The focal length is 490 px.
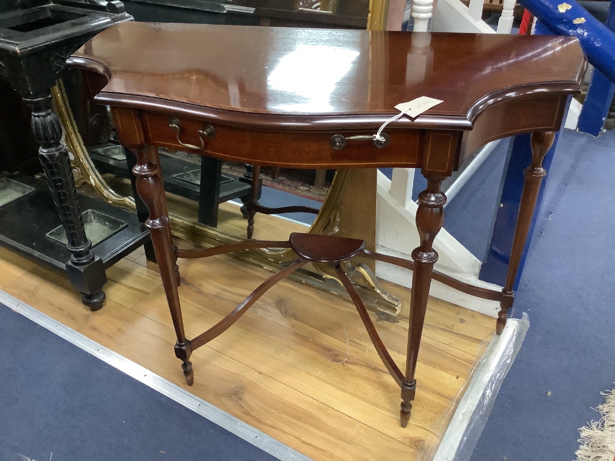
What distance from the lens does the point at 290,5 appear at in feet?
4.71

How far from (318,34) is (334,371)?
2.79ft

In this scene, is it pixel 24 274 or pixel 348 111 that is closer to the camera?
pixel 348 111

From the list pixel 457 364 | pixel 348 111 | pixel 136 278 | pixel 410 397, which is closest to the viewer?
pixel 348 111

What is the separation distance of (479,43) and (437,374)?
822mm

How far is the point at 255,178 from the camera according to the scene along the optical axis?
1688 mm

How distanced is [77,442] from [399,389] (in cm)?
79

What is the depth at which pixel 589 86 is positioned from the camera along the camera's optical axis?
8.07 feet

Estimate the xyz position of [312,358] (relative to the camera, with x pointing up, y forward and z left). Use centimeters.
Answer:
(-35, 136, -1)

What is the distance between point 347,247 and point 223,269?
0.59m

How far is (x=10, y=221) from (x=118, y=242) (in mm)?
422

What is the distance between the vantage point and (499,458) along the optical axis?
43.4 inches

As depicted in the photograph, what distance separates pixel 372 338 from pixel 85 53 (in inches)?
35.6

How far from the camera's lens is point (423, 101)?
0.79 m

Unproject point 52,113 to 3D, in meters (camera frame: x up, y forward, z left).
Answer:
(0.29, 1.21, 0.63)

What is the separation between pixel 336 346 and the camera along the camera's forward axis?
139cm

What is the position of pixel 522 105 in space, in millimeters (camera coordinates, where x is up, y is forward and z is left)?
(226, 896, -390)

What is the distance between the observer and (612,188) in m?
2.11

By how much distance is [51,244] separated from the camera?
5.15 ft

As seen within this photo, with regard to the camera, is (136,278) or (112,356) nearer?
(112,356)

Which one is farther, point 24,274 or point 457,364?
point 24,274

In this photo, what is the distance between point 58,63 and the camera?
118 cm

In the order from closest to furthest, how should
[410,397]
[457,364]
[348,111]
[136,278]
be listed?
[348,111] → [410,397] → [457,364] → [136,278]
